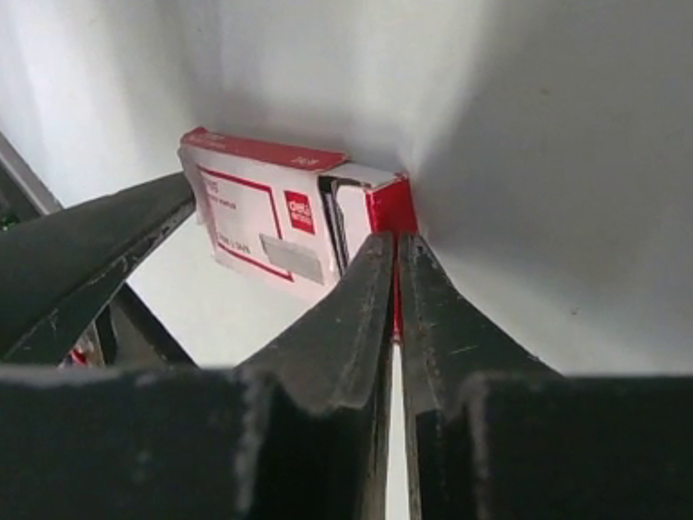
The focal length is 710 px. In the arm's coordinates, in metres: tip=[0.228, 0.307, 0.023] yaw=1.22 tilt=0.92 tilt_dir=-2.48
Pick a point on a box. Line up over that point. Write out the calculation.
Box: pixel (288, 213)
Where the gripper would land: (415, 238)
Error right in the picture ~ -0.031 m
Error up in the picture ~ -0.002 m
Picture right, in the arm's axes = (cos(yaw), sin(yaw)) = (cos(1.22), sin(1.22)) = (0.344, 0.939)
Picture up, in the arm's axes = (-sin(yaw), cos(yaw)) = (-0.939, 0.344)
Move = error right * picture right + error up * picture up = -0.031 * (0.344, 0.939) + (-0.002) * (-0.939, 0.344) = (-0.009, -0.030) m
Goal = tip + move = (0.228, 0.307) + (-0.009, -0.030) = (0.219, 0.277) m
Length of the move = sqrt((-0.009)**2 + (-0.030)**2) = 0.031 m
Lined up already (within 0.02 m)? 0.031 >= 0.02, so no
